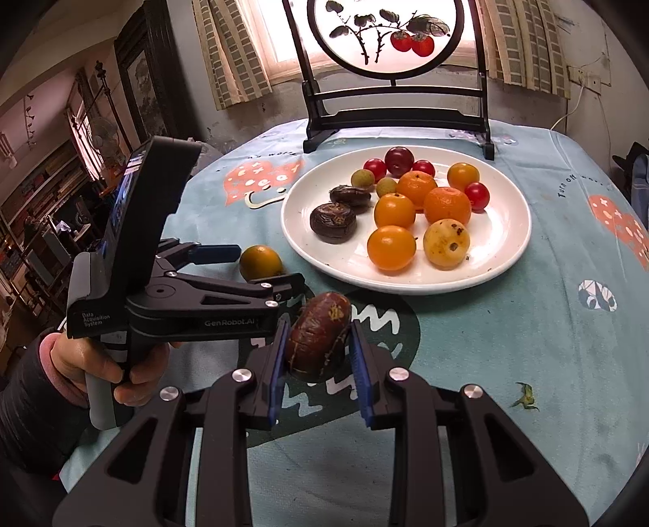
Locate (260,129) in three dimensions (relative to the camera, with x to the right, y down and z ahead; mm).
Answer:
(-345, -763, 1231)

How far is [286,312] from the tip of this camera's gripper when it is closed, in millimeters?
73

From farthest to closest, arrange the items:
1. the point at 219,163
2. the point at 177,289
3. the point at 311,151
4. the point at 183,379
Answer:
the point at 219,163
the point at 311,151
the point at 183,379
the point at 177,289

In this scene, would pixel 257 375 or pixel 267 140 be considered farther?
pixel 267 140

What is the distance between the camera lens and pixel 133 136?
1356 mm

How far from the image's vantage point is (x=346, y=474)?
0.105 m

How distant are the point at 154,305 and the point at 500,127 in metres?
0.660

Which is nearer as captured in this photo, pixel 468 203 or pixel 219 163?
pixel 468 203

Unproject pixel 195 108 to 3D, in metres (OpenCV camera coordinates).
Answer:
(-0.826, -1.026, 1.252)

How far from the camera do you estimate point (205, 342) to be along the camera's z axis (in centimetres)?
19.4

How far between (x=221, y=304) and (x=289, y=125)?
0.706 meters

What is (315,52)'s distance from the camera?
0.840 m

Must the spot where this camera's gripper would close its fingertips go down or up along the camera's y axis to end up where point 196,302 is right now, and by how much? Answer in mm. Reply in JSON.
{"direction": "up", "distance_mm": 18}

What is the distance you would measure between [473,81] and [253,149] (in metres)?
0.894

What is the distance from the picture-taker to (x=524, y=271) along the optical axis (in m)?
0.162

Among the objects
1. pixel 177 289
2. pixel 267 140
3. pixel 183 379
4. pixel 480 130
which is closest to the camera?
pixel 177 289

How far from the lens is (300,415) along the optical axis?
138 mm

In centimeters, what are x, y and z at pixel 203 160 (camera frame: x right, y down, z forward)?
(-58.3, -51.3, 105.6)

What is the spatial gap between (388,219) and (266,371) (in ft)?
0.535

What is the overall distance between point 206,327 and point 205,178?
1.437 ft

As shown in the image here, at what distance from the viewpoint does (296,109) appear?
1.075m

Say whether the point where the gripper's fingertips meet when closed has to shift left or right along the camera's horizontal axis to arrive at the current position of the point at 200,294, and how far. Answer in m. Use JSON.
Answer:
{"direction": "left", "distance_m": 0.064}

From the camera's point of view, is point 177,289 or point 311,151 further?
point 311,151

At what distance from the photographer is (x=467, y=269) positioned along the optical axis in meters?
0.175

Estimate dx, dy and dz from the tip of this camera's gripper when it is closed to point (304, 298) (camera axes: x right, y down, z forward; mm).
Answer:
(-15, -9, 74)

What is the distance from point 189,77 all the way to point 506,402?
6.114ft

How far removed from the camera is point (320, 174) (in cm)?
30.3
